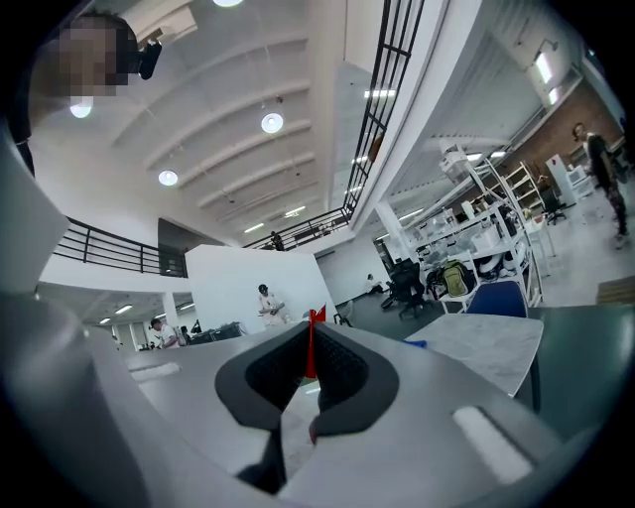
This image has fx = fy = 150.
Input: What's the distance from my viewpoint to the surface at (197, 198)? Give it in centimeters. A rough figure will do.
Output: 508 centimeters.
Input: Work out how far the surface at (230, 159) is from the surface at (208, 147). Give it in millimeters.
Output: 857 millimeters.
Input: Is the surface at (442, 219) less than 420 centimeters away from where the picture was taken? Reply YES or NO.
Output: YES.
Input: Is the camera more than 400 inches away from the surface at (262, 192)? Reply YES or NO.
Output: NO.
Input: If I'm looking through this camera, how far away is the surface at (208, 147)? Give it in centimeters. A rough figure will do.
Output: 362 centimeters.
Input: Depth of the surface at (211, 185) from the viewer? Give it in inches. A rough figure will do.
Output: 192 inches.
